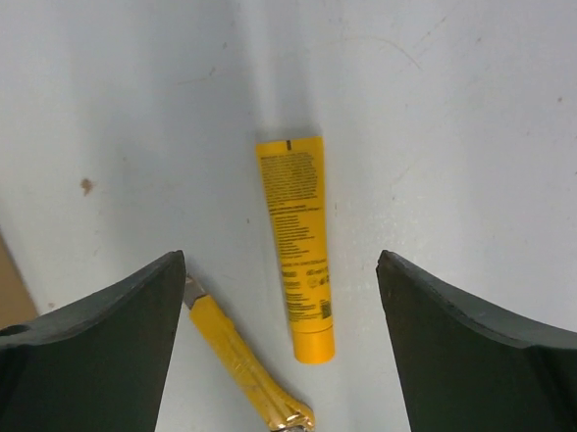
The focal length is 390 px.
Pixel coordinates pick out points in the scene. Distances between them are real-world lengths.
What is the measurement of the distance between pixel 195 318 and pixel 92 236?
99 millimetres

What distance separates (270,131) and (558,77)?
0.20 meters

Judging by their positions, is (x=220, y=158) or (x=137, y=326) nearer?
(x=137, y=326)

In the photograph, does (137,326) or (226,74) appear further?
(226,74)

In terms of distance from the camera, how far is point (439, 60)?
265mm

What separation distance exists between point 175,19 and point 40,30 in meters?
0.10

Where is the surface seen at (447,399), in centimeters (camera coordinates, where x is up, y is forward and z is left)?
(-4.2, 8.7, -3.6)

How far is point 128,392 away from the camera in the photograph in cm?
9.5

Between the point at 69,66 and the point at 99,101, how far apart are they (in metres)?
0.03

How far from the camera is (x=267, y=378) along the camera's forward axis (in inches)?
10.89

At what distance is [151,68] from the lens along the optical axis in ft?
0.88

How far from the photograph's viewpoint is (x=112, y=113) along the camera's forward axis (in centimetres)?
27.1

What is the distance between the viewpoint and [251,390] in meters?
0.28

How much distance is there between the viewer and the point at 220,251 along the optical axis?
0.28m

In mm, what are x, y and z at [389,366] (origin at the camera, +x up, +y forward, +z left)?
(-114, 288, -75)

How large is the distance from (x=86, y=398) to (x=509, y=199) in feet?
0.93

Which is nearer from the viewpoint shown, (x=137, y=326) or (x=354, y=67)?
(x=137, y=326)

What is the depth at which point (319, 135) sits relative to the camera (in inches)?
10.73

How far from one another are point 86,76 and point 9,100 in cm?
6.2

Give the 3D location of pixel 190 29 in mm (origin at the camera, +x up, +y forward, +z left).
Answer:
(133, 267, 70)

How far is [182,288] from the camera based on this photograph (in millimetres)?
144
